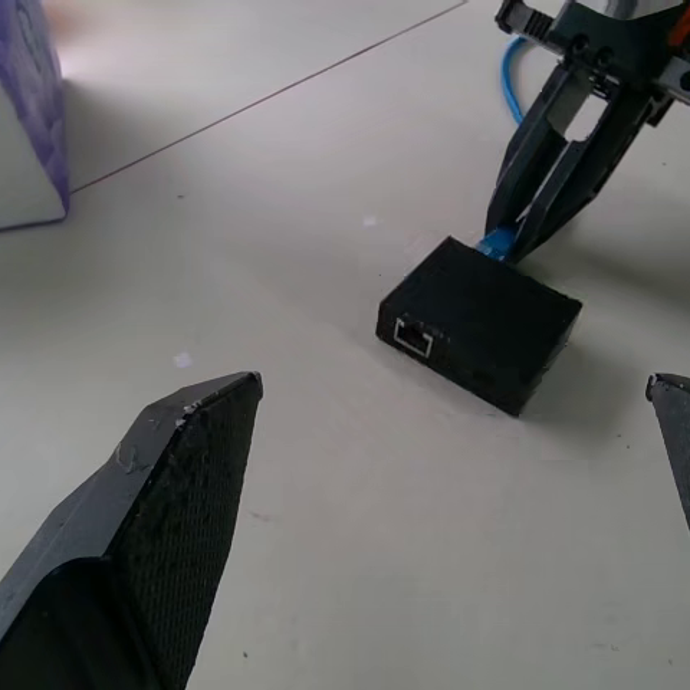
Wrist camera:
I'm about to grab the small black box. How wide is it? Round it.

~6 cm.

